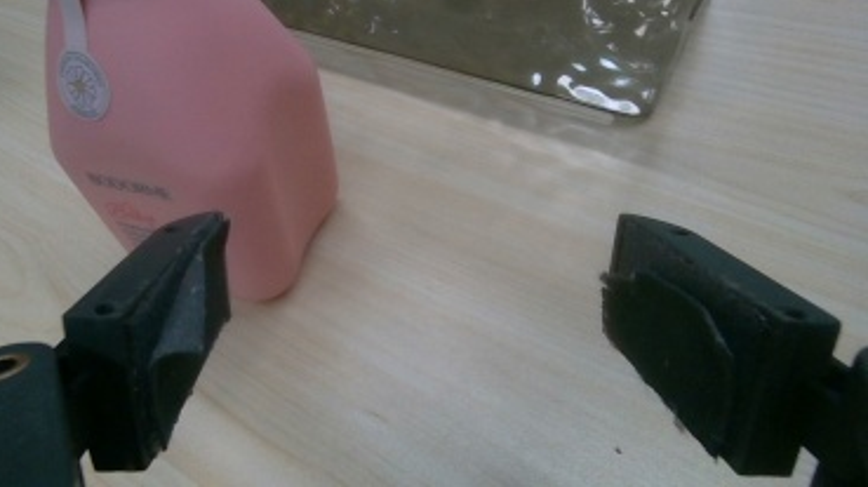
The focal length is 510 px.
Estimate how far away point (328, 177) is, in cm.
19.1
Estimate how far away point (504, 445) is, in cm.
14.3
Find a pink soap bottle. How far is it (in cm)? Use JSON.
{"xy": [187, 116], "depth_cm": 12.9}
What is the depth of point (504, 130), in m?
0.233
